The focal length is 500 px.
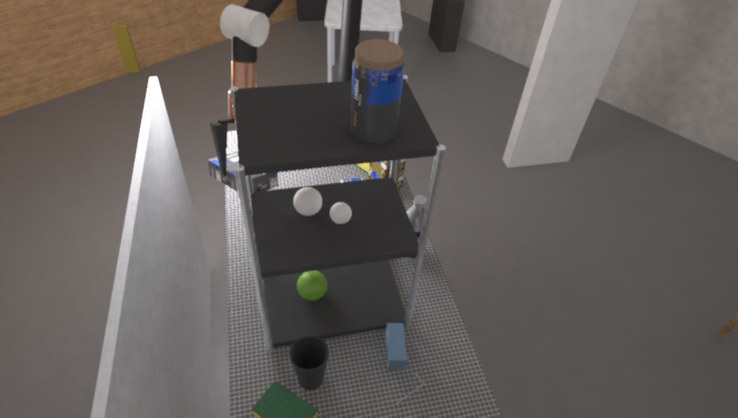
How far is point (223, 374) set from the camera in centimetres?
176.4

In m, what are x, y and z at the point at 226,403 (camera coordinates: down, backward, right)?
(0.661, -1.692, -0.484)

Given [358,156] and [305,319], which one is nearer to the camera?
[358,156]

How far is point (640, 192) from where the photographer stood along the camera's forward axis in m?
2.58

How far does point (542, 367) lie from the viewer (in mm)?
1846

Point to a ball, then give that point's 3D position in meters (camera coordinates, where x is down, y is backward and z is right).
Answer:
(307,201), at (-0.014, -0.960, -0.118)

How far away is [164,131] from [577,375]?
1647 millimetres

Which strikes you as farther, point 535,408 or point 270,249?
point 535,408

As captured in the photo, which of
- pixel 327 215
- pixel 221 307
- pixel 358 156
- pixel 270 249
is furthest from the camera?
pixel 221 307

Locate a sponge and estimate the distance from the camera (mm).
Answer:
(282, 404), 962 mm

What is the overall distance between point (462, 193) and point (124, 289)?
1.85 metres

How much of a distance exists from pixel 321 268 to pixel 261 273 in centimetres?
10.9

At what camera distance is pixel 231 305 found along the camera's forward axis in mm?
1147

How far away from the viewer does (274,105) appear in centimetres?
83.6

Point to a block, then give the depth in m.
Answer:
(396,347), 1.045 m

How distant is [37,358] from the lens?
5.816ft

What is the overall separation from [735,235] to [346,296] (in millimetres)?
2198

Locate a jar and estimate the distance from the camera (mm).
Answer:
(376, 91), 702 mm

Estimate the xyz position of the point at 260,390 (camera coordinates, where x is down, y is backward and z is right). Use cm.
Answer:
(36.7, -100.7, -21.9)

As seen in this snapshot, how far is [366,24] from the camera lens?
278.2cm

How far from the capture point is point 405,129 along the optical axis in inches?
31.79
